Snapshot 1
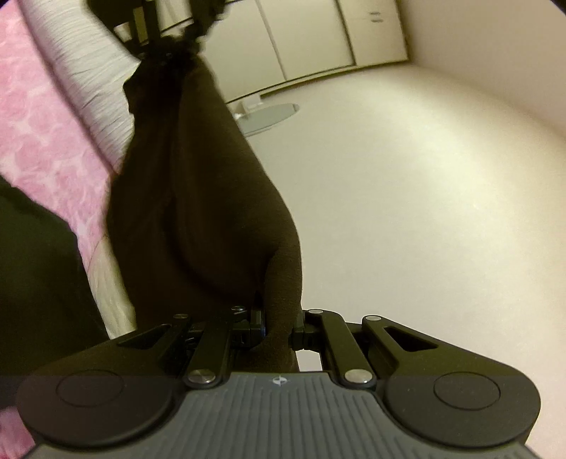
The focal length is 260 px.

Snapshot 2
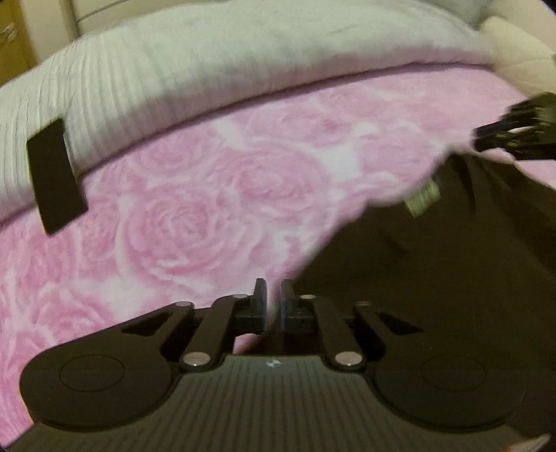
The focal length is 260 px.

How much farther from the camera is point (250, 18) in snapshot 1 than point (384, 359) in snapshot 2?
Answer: 128.2 centimeters
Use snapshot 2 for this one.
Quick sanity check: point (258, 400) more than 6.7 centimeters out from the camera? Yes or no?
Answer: No
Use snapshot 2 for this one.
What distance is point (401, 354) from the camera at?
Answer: 6.4 centimeters
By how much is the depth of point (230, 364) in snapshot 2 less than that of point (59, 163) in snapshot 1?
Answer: 47.3 centimeters
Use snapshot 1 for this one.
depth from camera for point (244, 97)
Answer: 183.7 centimeters
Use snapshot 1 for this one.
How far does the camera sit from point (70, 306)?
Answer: 28.2 centimeters
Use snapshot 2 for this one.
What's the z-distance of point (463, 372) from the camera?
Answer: 5.1 centimeters
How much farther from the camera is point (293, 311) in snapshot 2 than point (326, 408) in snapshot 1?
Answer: 5.8 centimeters
